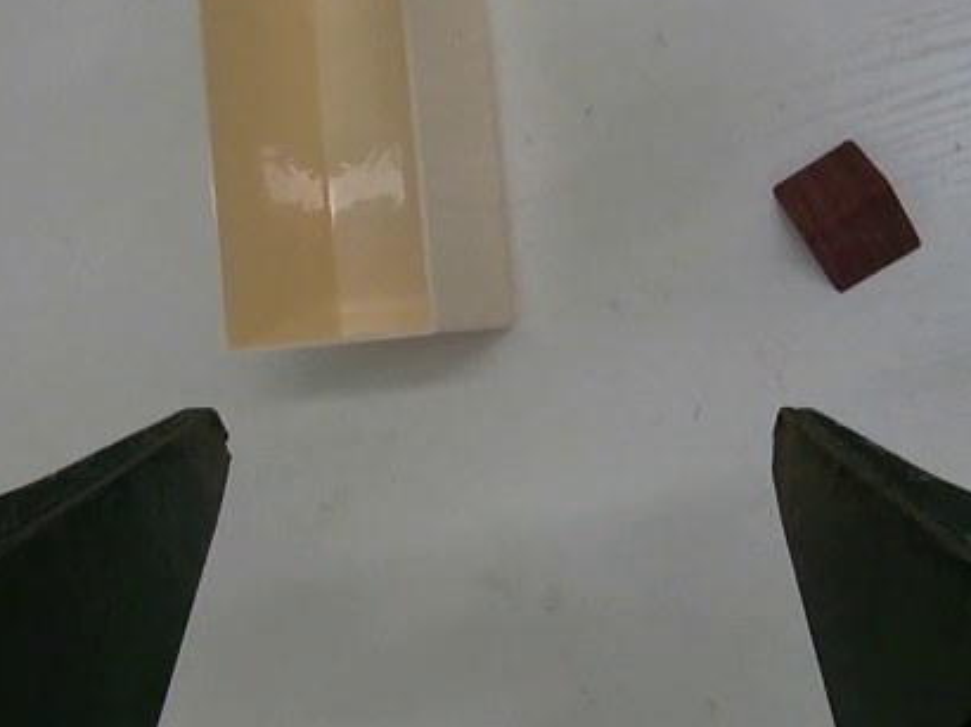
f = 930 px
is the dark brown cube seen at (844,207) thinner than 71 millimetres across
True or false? True
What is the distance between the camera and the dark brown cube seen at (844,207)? The camera is 281 millimetres from the dark brown cube seen at (844,207).
